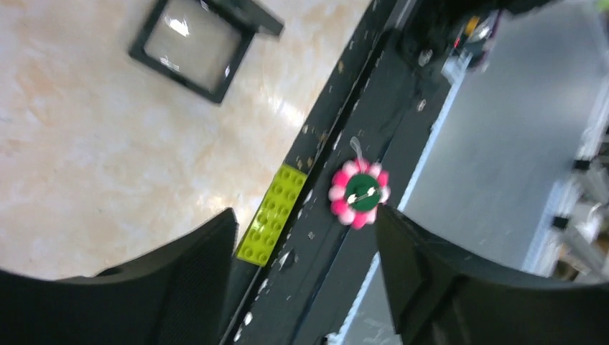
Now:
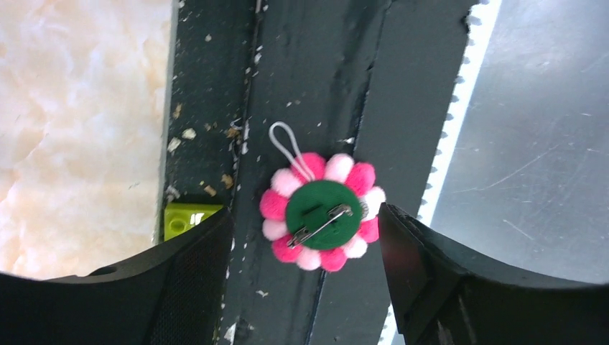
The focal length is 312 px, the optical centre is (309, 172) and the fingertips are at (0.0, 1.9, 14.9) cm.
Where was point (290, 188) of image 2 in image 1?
[352, 171]
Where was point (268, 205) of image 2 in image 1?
[339, 177]
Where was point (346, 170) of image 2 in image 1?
[378, 172]
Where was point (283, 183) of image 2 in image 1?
[349, 168]
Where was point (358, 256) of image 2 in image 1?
[371, 221]
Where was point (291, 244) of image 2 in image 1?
[343, 202]
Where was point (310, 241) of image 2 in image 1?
[354, 204]
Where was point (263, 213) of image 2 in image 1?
[334, 182]
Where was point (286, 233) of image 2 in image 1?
[343, 197]
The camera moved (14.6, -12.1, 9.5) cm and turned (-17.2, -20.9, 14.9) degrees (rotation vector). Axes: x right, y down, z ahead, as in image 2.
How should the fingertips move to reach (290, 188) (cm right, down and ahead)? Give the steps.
In image 1: (352, 171)
Lens distortion: small
Without the rotation = (352, 171) rotated by (17.2, 20.9, -14.9) degrees = (470, 37)
Disparity in x = 470 - 290 = 180 px
Pixels from centre = 470 - 309 = 161 px
Depth = (focal length × move right - pixels from centre × move ahead) / disparity = (312 × 14.6 - 161 × 9.5) / 180 = (4555.2 - 1529.5) / 180 = 3025.7 / 180 = 16.8 cm
Right of the camera = (x - centre x) × depth / focal length = (290 - 309) × 16.8 / 312 = -1.0 cm
Down from the camera = (y - centre y) × depth / focal length = (188 - 172) × 16.8 / 312 = 0.9 cm
From the fingertips = (right, down, depth) - fingertips = (-1.0, 0.9, 16.8) - (0.0, 1.9, 14.9) = (-1.0, -1.0, 1.9) cm
Would the fingertips close on that exact spot? no
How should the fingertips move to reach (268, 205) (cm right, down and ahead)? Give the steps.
In image 1: (339, 177)
Lens distortion: small
Without the rotation = (339, 177) rotated by (17.2, 20.9, -14.9) degrees = (455, 50)
Disparity in x = 455 - 268 = 187 px
Pixels from centre = 455 - 309 = 146 px
Depth = (focal length × move right - pixels from centre × move ahead) / disparity = (312 × 14.6 - 146 × 9.5) / 187 = (4555.2 - 1387) / 187 = 3168.2 / 187 = 16.9 cm
Right of the camera = (x - centre x) × depth / focal length = (268 - 309) × 16.9 / 312 = -2.2 cm
Down from the camera = (y - centre y) × depth / focal length = (205 - 172) × 16.9 / 312 = 1.8 cm
From the fingertips = (right, down, depth) - fingertips = (-2.2, 1.8, 16.9) - (0.0, 1.9, 14.9) = (-2.2, -0.1, 2.0) cm
Would the fingertips close on that exact spot? maybe
